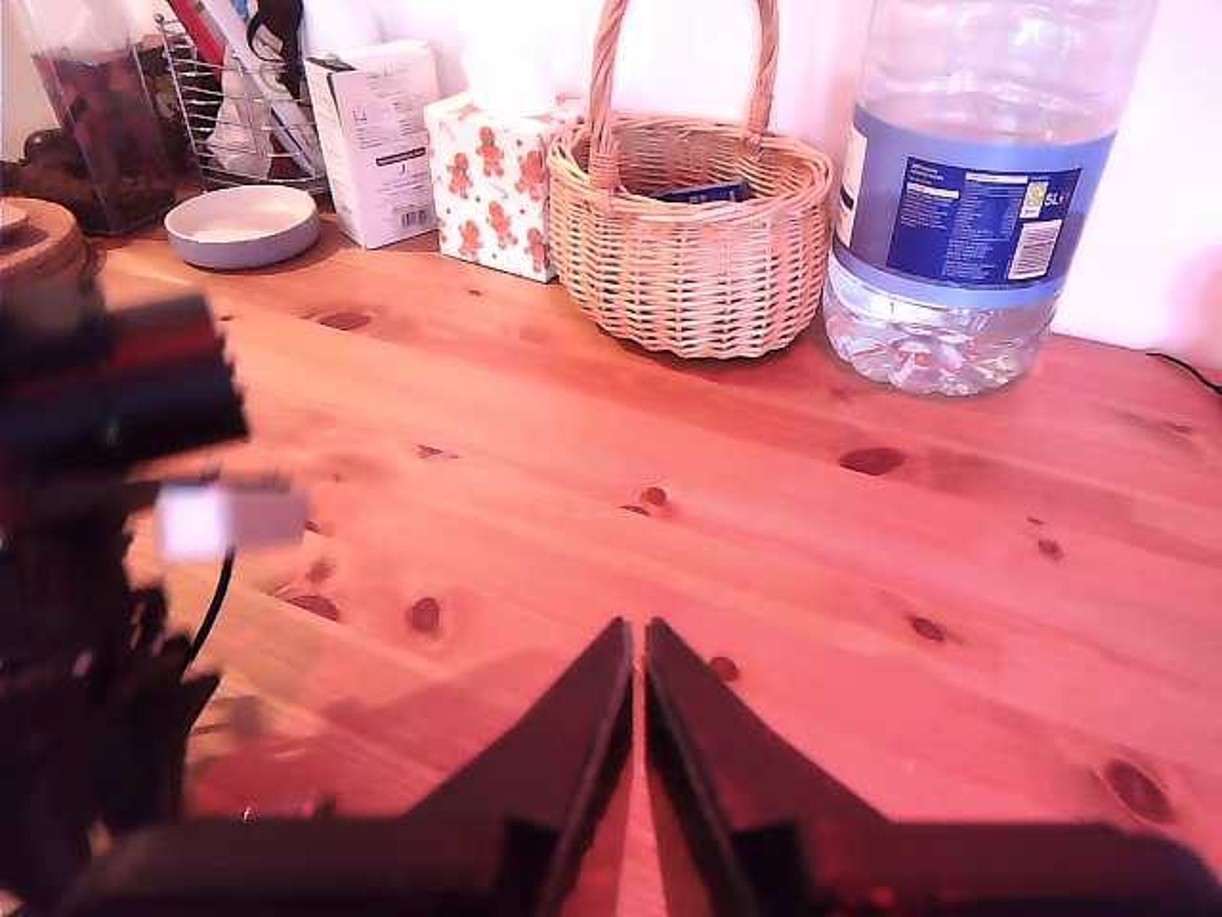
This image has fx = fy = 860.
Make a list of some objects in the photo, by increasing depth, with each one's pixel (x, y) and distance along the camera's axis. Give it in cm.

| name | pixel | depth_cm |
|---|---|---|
| large plastic water bottle | [984, 134] | 48.4 |
| wicker basket | [747, 279] | 56.8 |
| gingerbread print tissue box | [489, 178] | 68.3 |
| white carton box | [369, 104] | 69.7 |
| small white dish | [243, 226] | 77.2 |
| wire mesh holder | [209, 94] | 78.9 |

